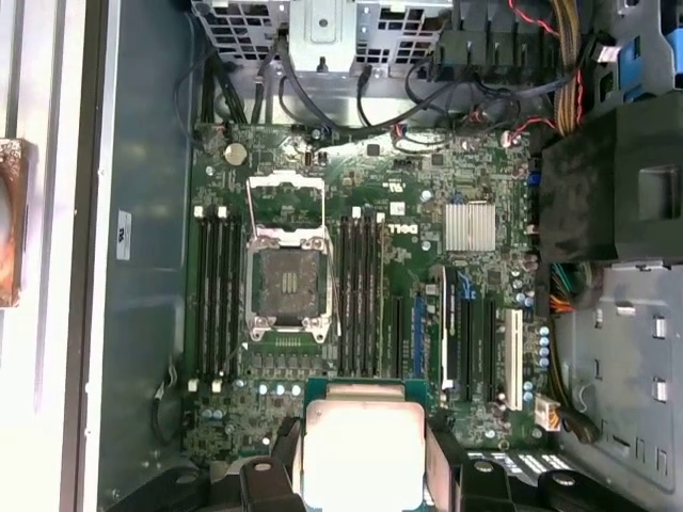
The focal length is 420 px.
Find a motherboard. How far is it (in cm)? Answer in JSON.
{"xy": [370, 258], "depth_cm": 37.3}
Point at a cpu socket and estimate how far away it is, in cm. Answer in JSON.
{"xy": [290, 290], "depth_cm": 37.2}
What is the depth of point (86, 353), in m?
0.222
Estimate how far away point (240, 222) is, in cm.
37.5
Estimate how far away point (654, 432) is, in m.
0.262
